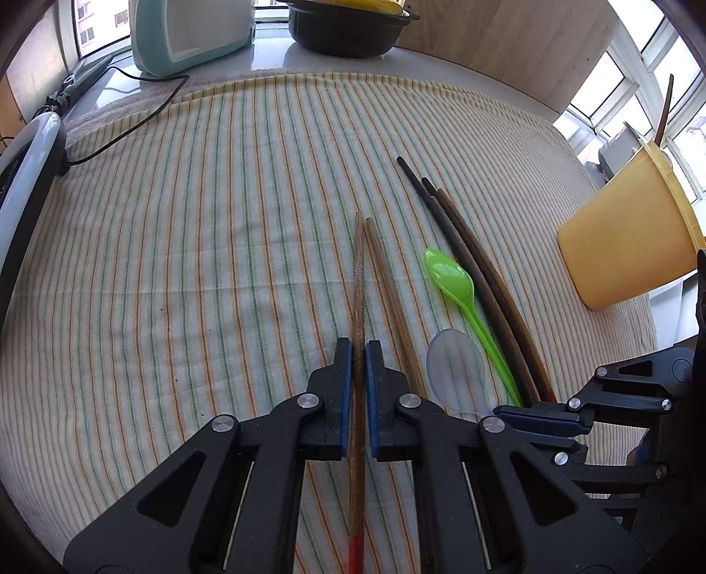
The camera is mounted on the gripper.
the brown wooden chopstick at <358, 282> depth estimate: 14.1 centimeters
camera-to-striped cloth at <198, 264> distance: 12.4 centimeters
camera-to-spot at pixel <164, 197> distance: 13.2 centimeters
